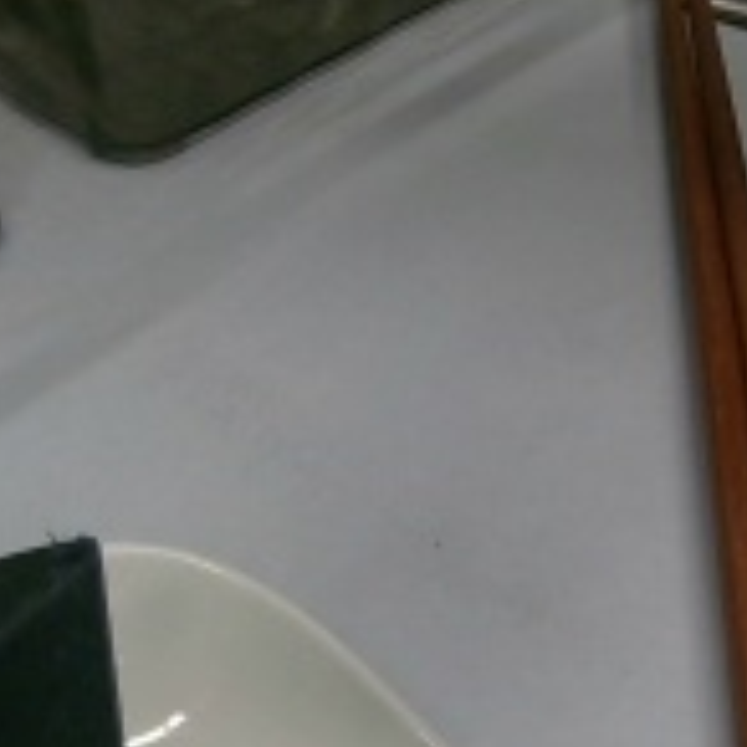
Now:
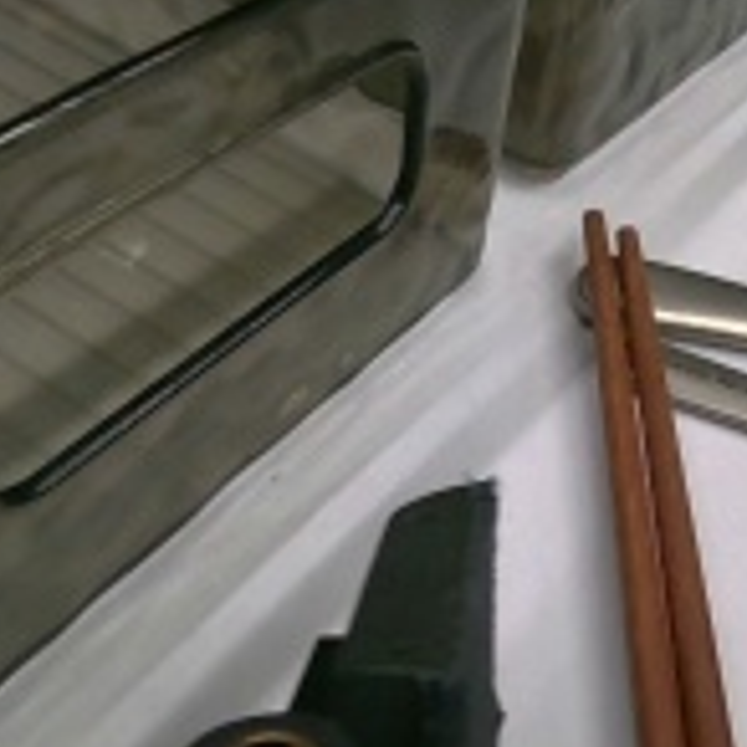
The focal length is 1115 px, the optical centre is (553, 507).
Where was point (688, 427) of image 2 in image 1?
[724, 26]
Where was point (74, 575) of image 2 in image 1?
[291, 38]
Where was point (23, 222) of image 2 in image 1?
out of view
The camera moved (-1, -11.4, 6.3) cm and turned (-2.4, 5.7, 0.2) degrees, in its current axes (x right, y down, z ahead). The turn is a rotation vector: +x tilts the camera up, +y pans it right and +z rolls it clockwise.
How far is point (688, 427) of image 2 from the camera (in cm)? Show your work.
Same point in image 1: (724, 26)
Lens distortion: small
With the camera's turn undone = (724, 26) rotated by (2.4, -5.7, -0.2) degrees = (612, -26)
Disparity in y = -26 - 427 = -453 px
Pixels from centre = -26 - 507 = -533 px
Depth = (focal length × move down - pixels from centre × move ahead) / disparity = (1115 × (-11.4) - (-533) × 6.3) / (-453) = (-12711 - (-3357.9)) / (-453) = -9353.1 / (-453) = 20.6 cm
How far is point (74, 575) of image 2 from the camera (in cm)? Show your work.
Same point in image 1: (291, 38)
Lens distortion: small
With the camera's turn undone = (291, 38) rotated by (2.4, -5.7, -0.2) degrees = (163, -32)
Disparity in y = -32 - 575 = -607 px
Pixels from centre = -32 - 507 = -539 px
Depth = (focal length × move down - pixels from centre × move ahead) / disparity = (1115 × (-11.4) - (-539) × 6.3) / (-607) = (-12711 - (-3395.7)) / (-607) = -9315.3 / (-607) = 15.3 cm
